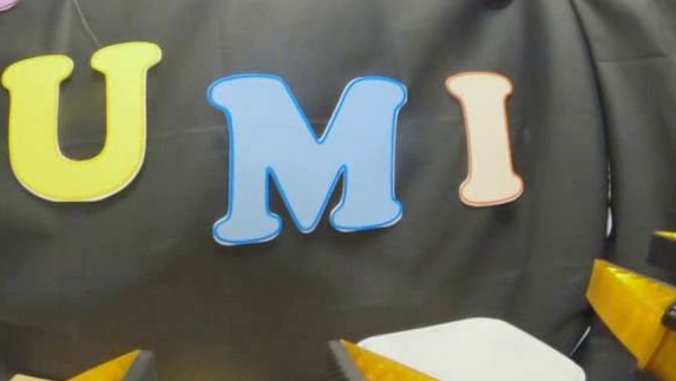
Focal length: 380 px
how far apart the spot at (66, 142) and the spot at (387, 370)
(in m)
0.716 metres
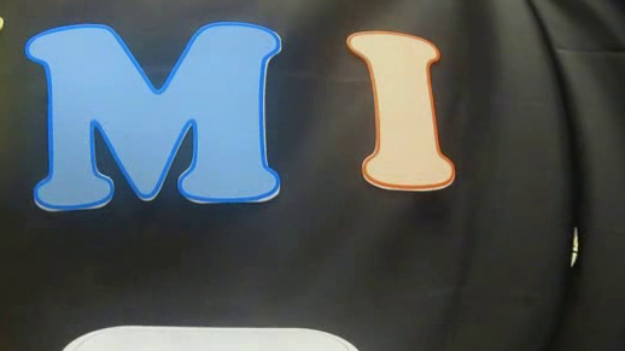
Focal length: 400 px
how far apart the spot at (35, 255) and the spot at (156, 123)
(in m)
0.250 metres
